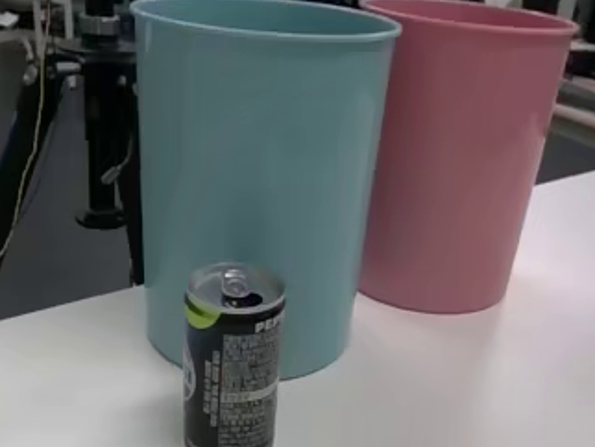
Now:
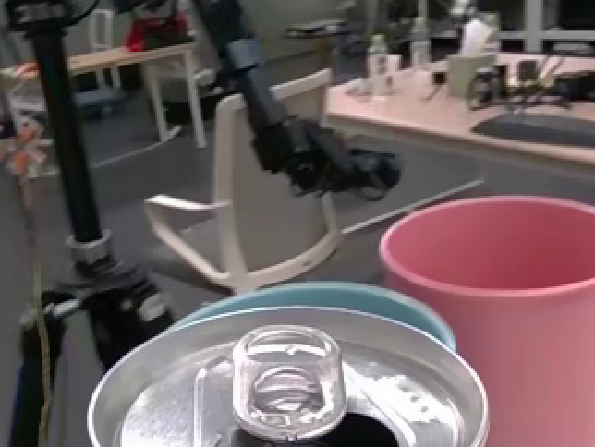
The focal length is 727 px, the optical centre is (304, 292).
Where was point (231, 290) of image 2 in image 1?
hidden
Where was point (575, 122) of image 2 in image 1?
[572, 87]
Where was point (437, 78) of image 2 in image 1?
hidden
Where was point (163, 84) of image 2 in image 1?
hidden
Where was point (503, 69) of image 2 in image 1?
hidden
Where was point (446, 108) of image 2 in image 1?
hidden
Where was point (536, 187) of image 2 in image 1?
hidden
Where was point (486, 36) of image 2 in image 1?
out of view
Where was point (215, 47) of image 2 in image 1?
out of view
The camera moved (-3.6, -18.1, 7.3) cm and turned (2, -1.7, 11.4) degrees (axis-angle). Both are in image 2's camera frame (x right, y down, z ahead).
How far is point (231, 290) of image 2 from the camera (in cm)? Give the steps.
Same point in image 1: hidden, so can't triangulate
Depth by eye ≈ 208.0 cm
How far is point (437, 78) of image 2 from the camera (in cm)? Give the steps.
Same point in image 1: hidden, so can't triangulate
Depth by eye ≈ 265.3 cm
